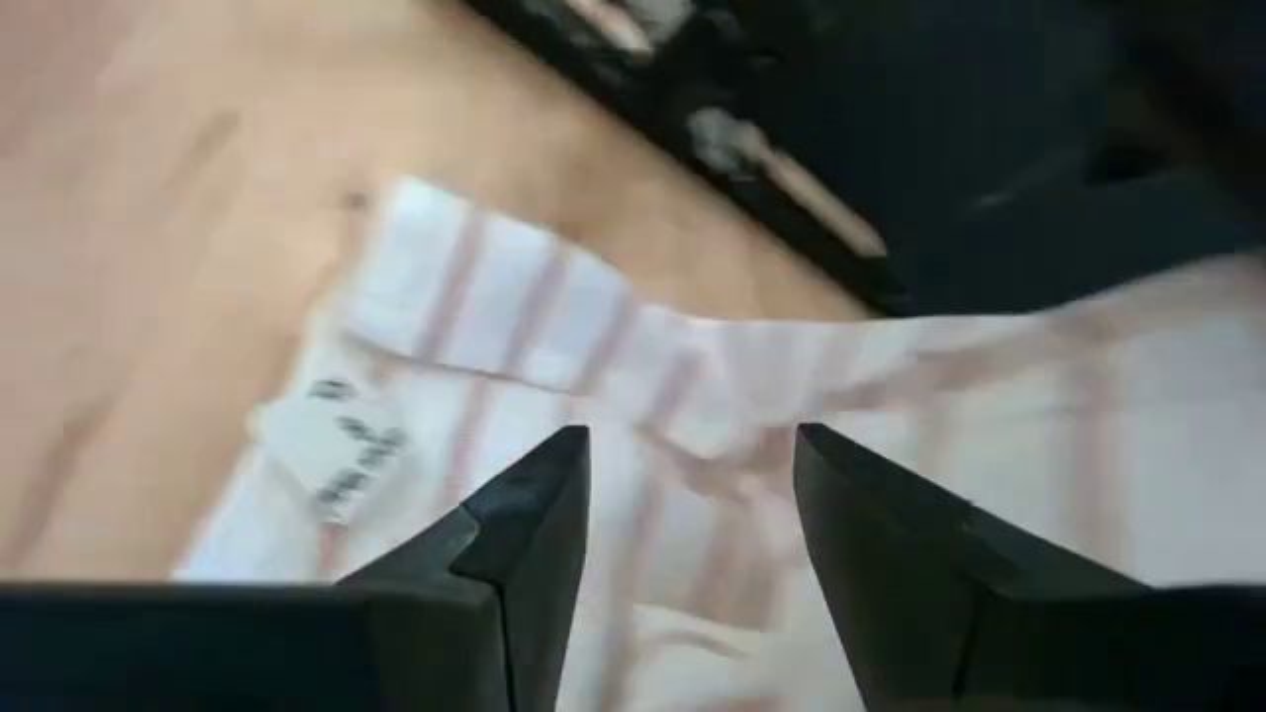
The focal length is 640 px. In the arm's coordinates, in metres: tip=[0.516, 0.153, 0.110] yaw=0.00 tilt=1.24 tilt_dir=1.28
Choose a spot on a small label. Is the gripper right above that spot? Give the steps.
Small label: pixel (337, 445)
Where the gripper would land: (395, 657)
Offset right in the picture: about -0.035 m
Offset up in the picture: about 0.053 m
Picture right, in the arm's axes = (cos(yaw), sin(yaw)) = (cos(0.00), sin(0.00)) = (1.000, 0.000)
Picture up, in the arm's axes = (-sin(yaw), cos(yaw)) = (0.000, 1.000)
Move = offset right * picture right + offset up * picture up = -0.035 * (1.000, 0.000) + 0.053 * (0.000, 1.000) = (-0.035, 0.053) m
Goal = tip + move = (0.516, 0.153) + (-0.035, 0.053) = (0.481, 0.206) m
Distance to move = sqrt((-0.035)^2 + 0.053^2) = 0.064 m
Lined up (within 0.02 m)? 0.064 >= 0.02, so no
